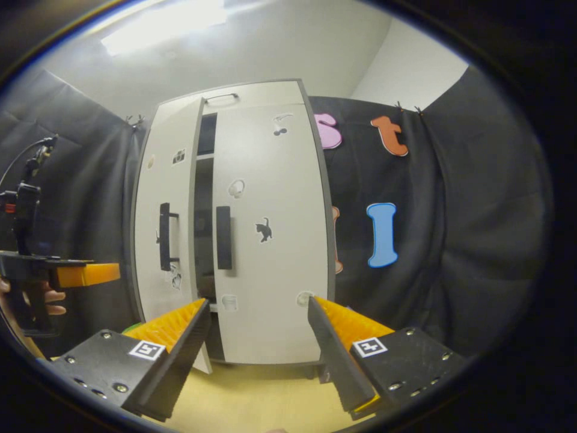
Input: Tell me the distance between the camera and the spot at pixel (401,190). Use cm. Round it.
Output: 79 cm
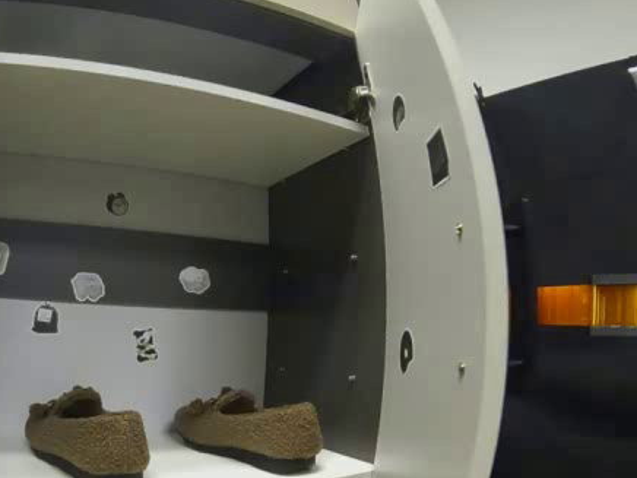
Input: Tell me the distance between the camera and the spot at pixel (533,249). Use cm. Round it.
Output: 101 cm
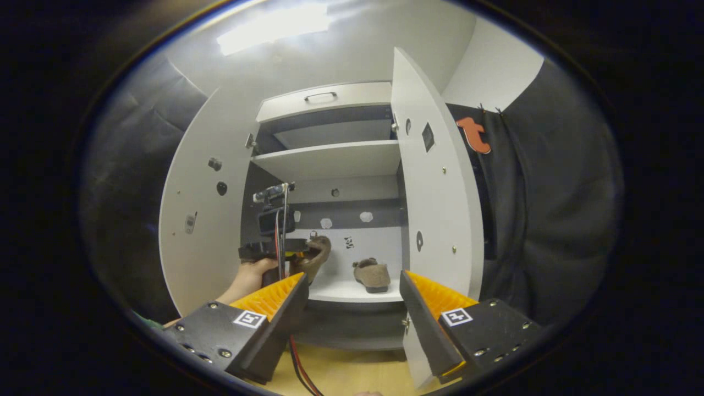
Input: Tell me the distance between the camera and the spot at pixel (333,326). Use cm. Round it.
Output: 44 cm
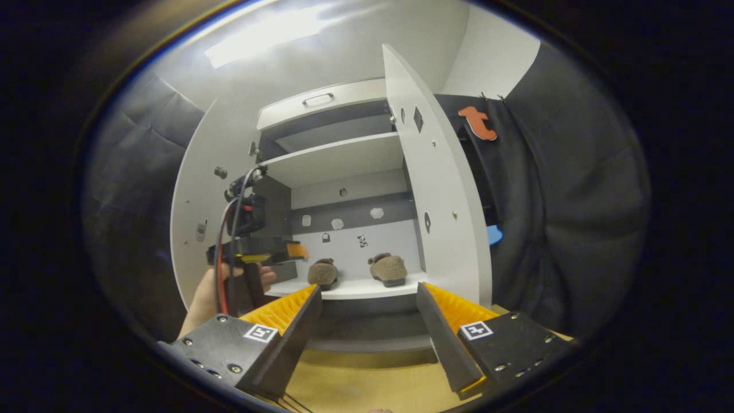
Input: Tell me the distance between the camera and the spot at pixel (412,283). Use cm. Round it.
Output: 43 cm
